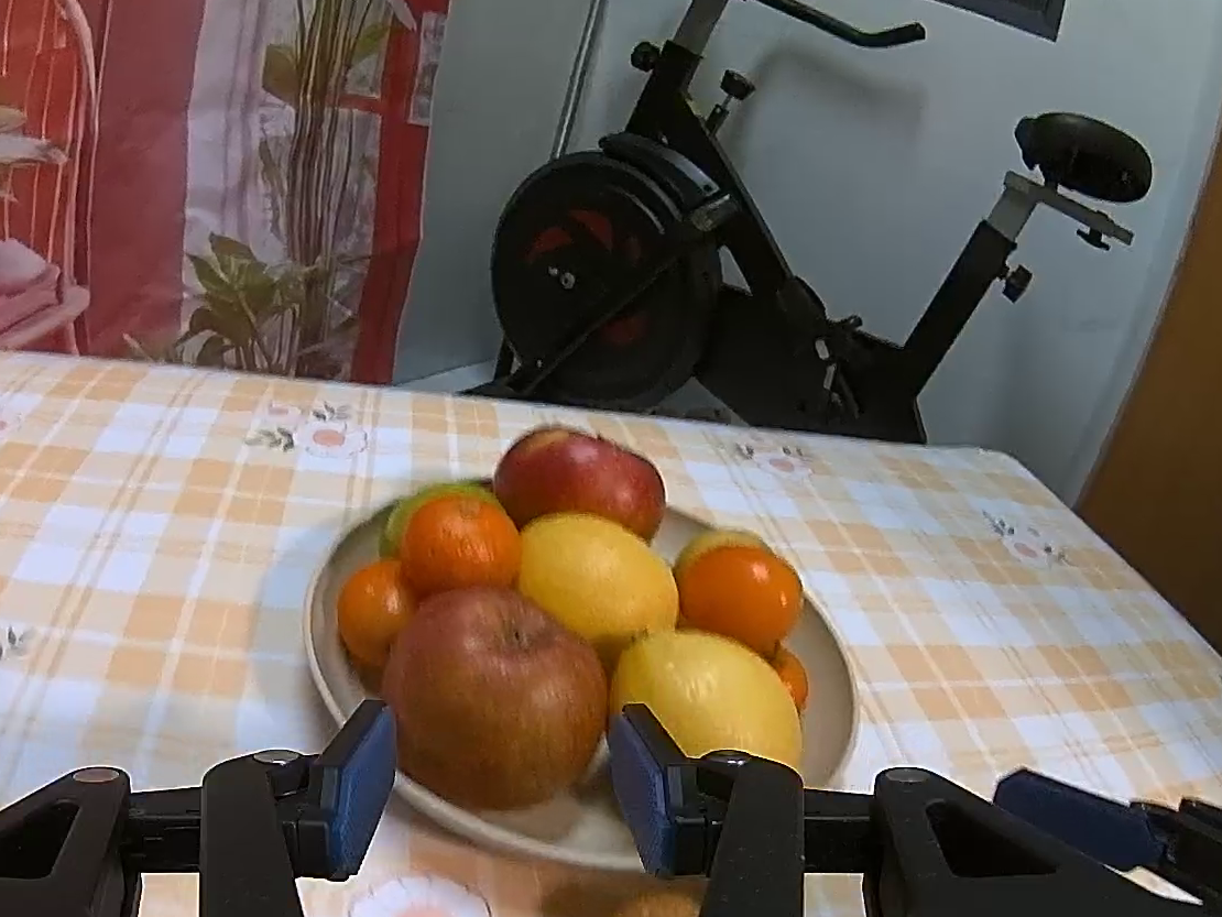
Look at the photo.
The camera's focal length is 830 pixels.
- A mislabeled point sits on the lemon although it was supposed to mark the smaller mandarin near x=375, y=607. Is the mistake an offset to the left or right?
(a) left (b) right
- b
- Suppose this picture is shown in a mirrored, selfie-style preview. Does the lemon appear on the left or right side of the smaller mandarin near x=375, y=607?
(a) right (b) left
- b
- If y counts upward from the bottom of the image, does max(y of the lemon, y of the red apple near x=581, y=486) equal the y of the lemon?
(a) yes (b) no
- b
